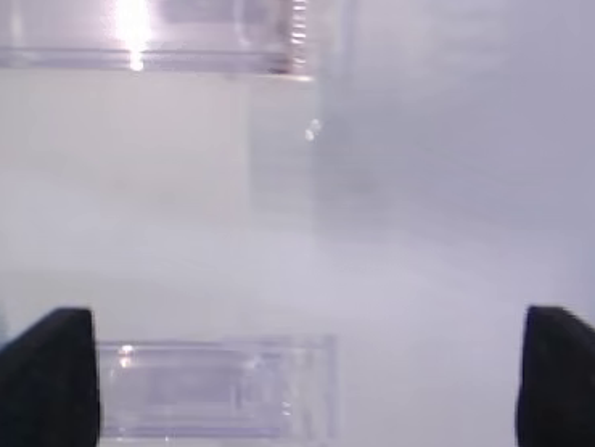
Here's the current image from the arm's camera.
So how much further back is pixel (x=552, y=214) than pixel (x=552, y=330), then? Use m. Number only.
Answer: 0.139
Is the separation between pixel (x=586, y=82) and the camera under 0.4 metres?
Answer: yes
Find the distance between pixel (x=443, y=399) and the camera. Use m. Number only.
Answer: 0.266
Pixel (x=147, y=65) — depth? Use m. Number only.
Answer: 0.239
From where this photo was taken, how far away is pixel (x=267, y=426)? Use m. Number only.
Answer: 0.272
